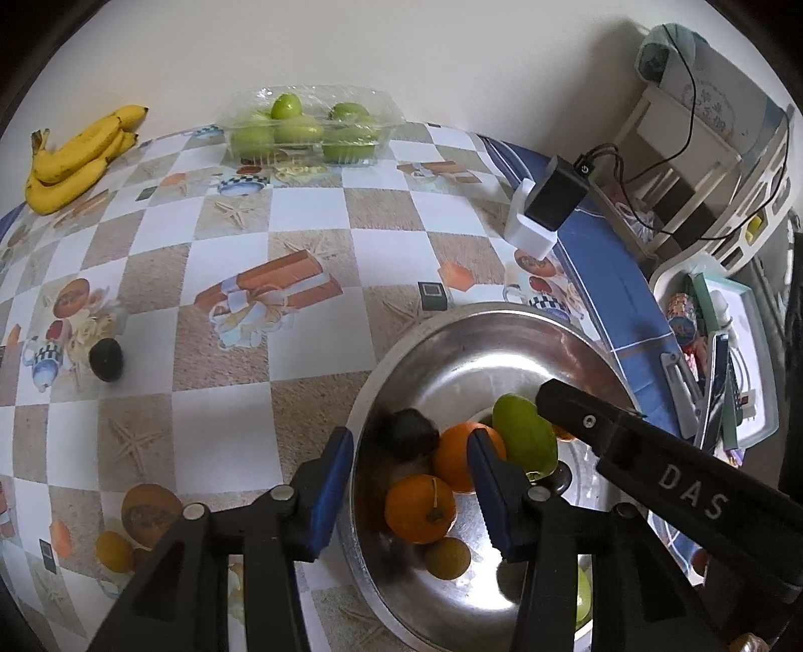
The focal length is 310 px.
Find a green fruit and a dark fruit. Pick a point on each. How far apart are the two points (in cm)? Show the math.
Green fruit: at (528, 435), depth ≈ 15.8 cm
Dark fruit: at (408, 433), depth ≈ 15.3 cm
Gap across the image ≈ 6.7 cm
Depth gap = 15.8 - 15.3 = 0.5 cm
Straight-line distance = √(gap across the image² + depth gap²) = √(6.7² + 0.5²) = 6.7 cm
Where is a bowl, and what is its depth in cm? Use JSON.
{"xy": [458, 360], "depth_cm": 19.6}
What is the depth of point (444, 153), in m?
0.34
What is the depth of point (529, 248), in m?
0.28
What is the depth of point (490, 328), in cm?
19.7
